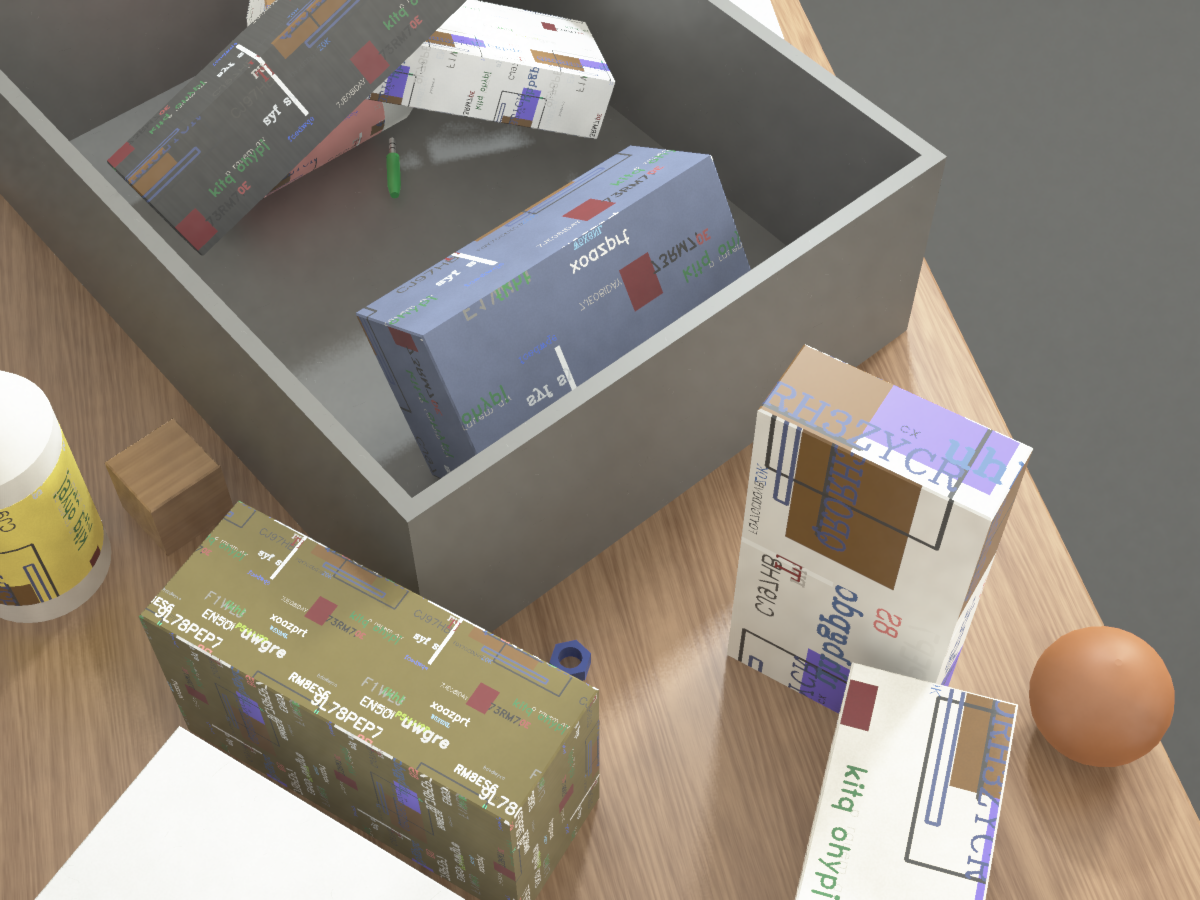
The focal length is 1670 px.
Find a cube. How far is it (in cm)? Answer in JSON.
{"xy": [170, 486], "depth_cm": 74.0}
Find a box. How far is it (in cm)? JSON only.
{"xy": [864, 530], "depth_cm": 60.6}
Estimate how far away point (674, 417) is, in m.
0.73
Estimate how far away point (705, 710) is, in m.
0.72
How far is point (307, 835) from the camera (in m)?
0.59
